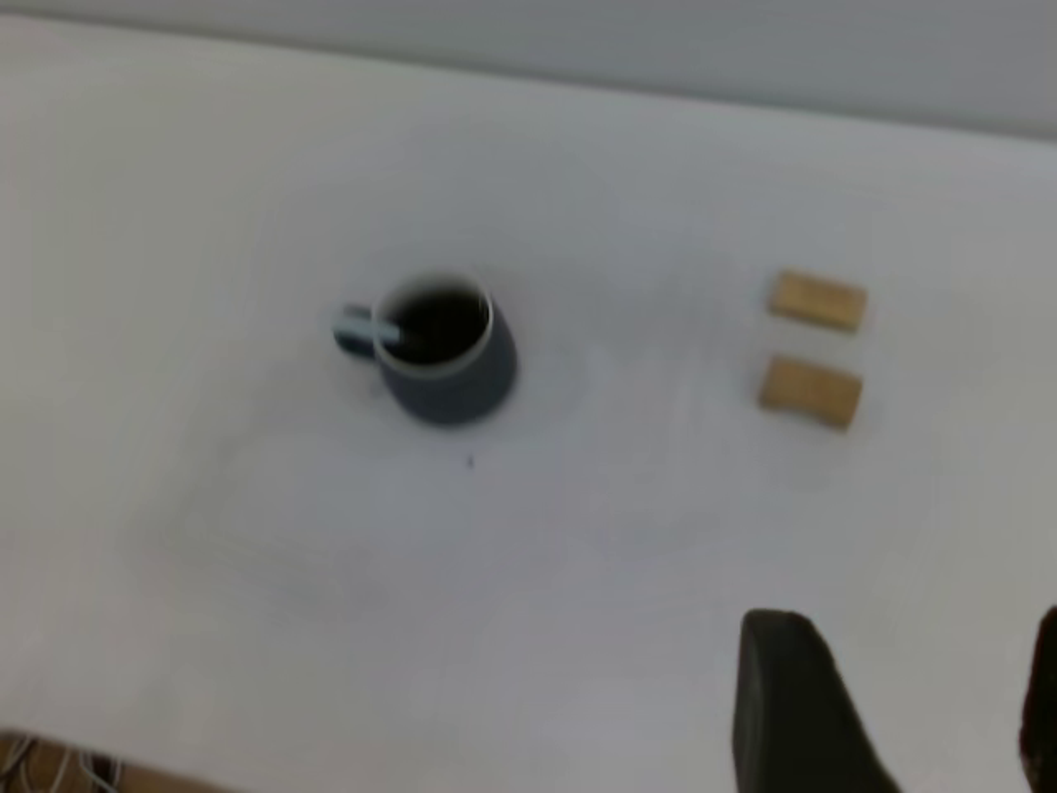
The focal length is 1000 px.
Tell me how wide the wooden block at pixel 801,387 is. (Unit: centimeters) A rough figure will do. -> 3 cm
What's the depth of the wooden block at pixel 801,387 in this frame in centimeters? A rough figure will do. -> 65 cm
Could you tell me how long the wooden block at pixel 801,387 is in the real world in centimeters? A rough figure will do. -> 6 cm
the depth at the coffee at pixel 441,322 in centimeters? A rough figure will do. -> 67 cm
